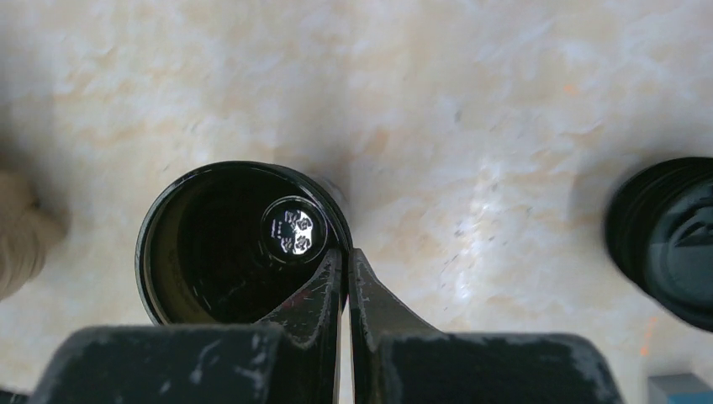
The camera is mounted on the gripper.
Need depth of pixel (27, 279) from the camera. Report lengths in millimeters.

255 millimeters

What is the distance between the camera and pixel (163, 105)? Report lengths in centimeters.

27.2 centimeters

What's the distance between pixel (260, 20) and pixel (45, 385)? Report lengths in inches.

10.6 inches

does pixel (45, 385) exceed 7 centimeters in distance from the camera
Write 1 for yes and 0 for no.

0

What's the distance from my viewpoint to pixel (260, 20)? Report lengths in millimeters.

254 millimeters

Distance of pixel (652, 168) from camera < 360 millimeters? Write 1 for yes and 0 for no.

1

